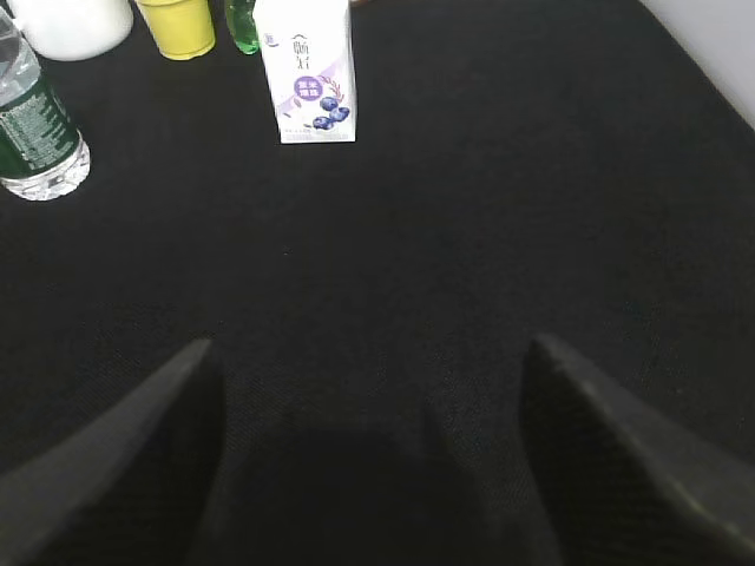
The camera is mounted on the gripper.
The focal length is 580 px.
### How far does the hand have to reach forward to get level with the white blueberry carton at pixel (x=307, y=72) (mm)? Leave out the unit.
278

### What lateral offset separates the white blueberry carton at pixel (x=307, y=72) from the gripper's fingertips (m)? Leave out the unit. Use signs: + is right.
-0.036

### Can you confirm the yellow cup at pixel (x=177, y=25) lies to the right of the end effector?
No.

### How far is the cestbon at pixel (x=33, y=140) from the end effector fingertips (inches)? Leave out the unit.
12.5

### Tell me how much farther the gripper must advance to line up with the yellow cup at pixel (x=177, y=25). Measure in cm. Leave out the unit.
38.6

